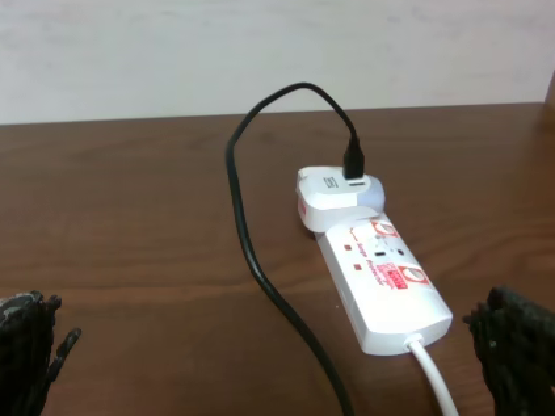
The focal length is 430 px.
Prompt: For alignment with the socket at (379, 270), is a left correction of the hand required? (Y/N)
Response: N

Prompt: Is the socket at (379, 270) still farther away than 7 cm along the line the tool tip is pointing? (Y/N)
Response: Y

